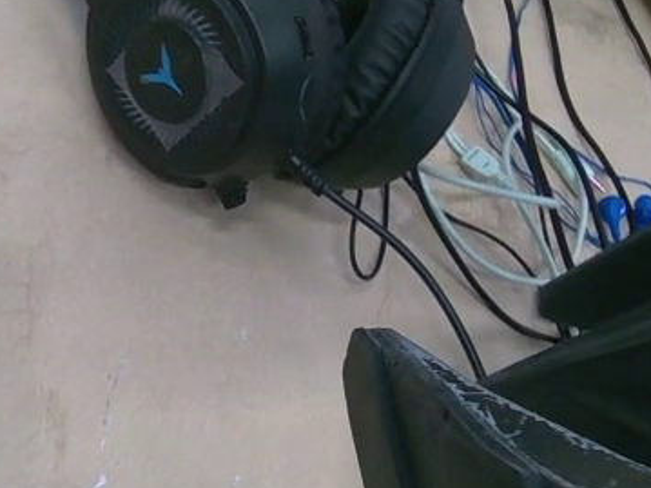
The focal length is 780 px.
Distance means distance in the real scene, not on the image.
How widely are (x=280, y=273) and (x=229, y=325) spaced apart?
0.126 ft

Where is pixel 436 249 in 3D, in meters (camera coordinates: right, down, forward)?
(0.054, 0.002, 0.414)

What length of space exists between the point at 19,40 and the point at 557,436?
27.1cm

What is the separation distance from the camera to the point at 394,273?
1.277 feet

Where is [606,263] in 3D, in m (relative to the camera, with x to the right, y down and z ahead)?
(0.090, 0.006, 0.277)

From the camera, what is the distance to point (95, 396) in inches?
10.71

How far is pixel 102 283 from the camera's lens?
0.946 feet

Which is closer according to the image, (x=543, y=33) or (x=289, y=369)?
(x=289, y=369)

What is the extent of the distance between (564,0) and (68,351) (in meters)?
0.471

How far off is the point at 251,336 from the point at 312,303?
0.038 m

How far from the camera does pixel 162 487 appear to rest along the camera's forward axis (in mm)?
277

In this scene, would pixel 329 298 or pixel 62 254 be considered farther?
pixel 329 298

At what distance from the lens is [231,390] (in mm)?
309

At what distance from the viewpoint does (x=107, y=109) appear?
0.975ft

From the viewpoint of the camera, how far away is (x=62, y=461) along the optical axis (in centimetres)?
25.7

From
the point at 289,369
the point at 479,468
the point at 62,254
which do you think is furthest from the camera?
the point at 289,369

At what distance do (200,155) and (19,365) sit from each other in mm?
99

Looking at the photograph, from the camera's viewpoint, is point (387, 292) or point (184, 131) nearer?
point (184, 131)

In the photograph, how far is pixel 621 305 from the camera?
0.914ft

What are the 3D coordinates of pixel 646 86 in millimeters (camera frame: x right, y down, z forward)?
(234, -118, 624)

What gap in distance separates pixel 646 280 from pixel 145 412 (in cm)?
17.5

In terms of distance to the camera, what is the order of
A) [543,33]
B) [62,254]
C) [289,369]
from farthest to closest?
[543,33] > [289,369] > [62,254]

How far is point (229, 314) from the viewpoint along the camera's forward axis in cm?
32.1
